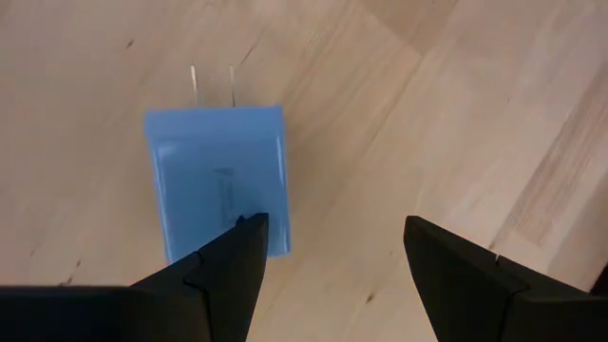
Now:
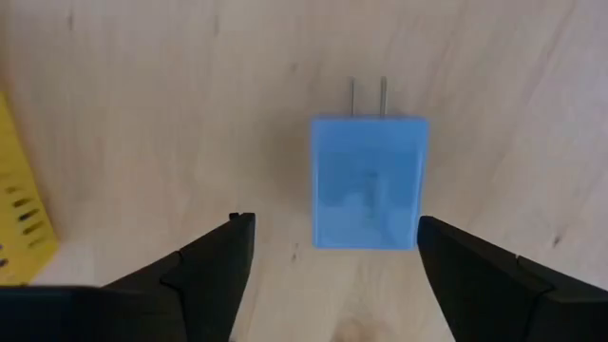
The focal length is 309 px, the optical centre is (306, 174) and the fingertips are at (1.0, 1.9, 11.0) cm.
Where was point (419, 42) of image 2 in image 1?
[279, 55]
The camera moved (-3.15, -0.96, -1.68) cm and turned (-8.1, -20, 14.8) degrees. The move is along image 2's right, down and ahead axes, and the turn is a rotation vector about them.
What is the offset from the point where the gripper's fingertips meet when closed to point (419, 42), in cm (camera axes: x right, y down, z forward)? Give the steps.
Same point in image 1: (279, 55)
Lens distortion: small
With the camera's turn undone = (279, 55) rotated by (8.1, 20, -14.8) degrees = (351, -3)
Parallax in x = 351 − 419 = -68 px
Pixels from centre = 351 − 306 = 45 px
Depth = (focal length × move right − pixels from centre × move ahead) ÷ parallax = (309 × (-3.15) − 45 × (-1.68)) ÷ (-68) = (-973.35 − (-75.6)) ÷ (-68) = -897.75 ÷ (-68) = 13.2 cm
Right of the camera = (x − centre x) × depth ÷ focal length = (419 − 306) × 13.2 ÷ 309 = 4.8 cm
Down from the camera = (y − centre y) × depth ÷ focal length = (42 − 174) × 13.2 ÷ 309 = -5.6 cm
Offset = (right, down, depth) − fingertips = (4.8, -5.6, 13.2) − (1.0, 1.9, 11.0) = (3.8, -7.5, 2.2) cm
Would the fingertips close on that exact spot? no
